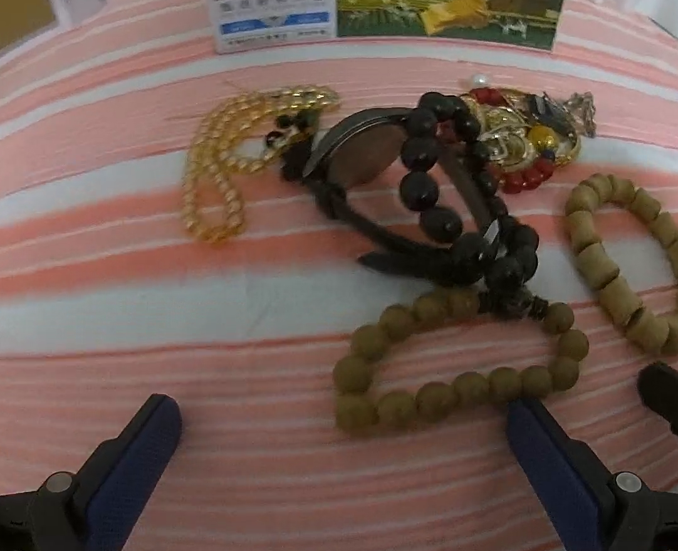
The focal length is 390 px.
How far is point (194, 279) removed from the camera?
135mm

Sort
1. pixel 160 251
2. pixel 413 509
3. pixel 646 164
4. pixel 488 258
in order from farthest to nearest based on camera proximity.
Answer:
pixel 646 164 > pixel 160 251 > pixel 488 258 > pixel 413 509

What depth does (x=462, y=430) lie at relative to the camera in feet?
0.344

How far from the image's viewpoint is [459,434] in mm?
105

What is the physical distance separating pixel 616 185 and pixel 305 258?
0.154m

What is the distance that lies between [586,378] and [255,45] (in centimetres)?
27.8

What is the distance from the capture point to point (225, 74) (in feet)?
0.717

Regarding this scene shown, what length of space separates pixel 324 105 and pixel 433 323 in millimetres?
127

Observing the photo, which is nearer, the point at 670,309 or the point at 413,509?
the point at 413,509

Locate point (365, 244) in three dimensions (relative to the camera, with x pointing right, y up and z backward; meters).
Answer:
(0.010, 0.012, -0.143)

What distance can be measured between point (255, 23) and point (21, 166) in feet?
0.609

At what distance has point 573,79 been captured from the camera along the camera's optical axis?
230 mm

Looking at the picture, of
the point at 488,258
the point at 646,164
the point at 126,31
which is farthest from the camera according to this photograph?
the point at 126,31

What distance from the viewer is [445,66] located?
0.222 meters

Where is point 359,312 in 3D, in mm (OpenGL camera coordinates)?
(7, -12, -127)

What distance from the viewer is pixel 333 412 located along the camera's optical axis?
110mm

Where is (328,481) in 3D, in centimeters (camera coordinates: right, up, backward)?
(-0.3, -5.8, -9.8)

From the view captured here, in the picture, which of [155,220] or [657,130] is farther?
[657,130]

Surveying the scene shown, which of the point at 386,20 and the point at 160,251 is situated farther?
the point at 386,20

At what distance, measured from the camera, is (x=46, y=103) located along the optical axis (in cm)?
23.0

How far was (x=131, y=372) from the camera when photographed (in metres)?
0.116

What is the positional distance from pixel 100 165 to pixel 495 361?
20.8 cm

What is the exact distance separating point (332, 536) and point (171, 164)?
170 mm
